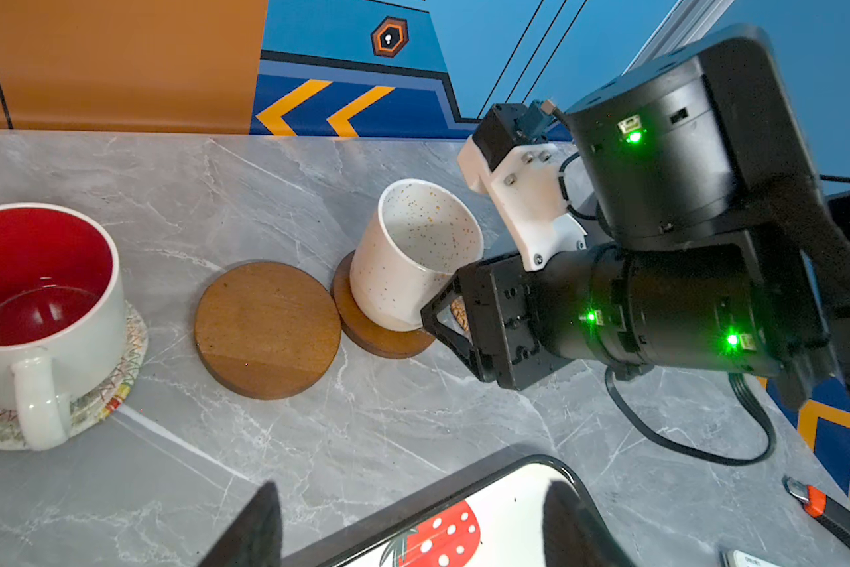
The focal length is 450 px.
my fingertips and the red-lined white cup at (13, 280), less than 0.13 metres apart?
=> No.
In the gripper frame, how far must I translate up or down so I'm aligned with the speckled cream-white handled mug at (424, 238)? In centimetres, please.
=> 8.0 down
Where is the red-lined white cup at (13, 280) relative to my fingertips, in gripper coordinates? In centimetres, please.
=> 24.1 left, then 4.7 down, then 17.7 forward
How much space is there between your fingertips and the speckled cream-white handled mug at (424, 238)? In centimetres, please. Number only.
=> 31.4
